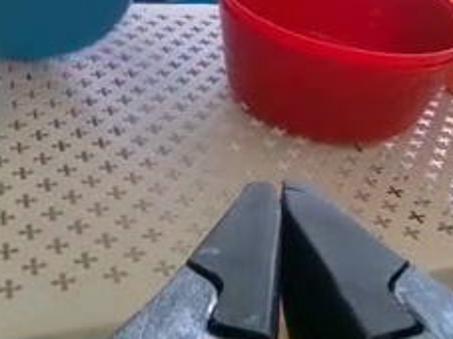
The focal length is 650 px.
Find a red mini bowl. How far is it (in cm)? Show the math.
Pixel: (372, 66)
Endpoints: (223, 23), (443, 78)
Size in pixels = sqrt((443 - 223)^2 + (78 - 23)^2) = 227 px
Real size: about 9.4 cm
Depth = focal length * real size / size in pixels = 650 * 9.4 / 227 = 26.9 cm
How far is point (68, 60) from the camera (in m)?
0.314
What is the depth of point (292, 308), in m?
0.089
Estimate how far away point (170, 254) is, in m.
0.212
